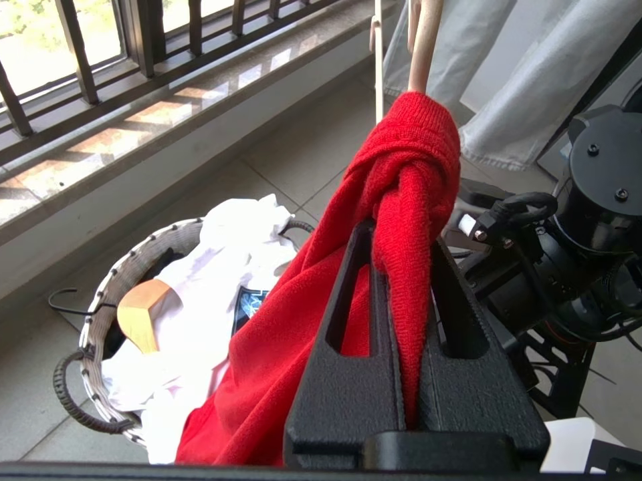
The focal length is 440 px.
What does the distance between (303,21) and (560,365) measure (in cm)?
109.9

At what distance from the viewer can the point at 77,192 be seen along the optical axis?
33.25 inches

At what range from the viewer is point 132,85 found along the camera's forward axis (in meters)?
0.912

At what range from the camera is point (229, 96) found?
1044mm

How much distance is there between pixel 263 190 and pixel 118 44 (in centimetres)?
48.9

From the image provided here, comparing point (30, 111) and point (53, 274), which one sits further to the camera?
point (53, 274)

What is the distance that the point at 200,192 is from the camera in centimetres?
121.0

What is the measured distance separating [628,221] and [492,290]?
0.083 meters

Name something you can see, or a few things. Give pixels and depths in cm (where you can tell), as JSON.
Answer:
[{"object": "wooden hanger", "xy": [142, 320]}, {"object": "laundry basket", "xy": [97, 314], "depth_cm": 67.3}]

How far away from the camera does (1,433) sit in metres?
0.851

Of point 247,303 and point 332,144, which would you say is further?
point 332,144

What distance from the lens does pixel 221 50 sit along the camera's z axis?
1044mm

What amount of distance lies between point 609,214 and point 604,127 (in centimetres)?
4.5

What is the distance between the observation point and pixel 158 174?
3.404ft

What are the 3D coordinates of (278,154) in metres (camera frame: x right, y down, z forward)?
(-0.126, -0.261, 1.344)

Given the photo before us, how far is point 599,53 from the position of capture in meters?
0.639

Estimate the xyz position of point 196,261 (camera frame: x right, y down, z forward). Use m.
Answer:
(-0.202, 0.035, 0.728)

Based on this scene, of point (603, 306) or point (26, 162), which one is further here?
point (26, 162)
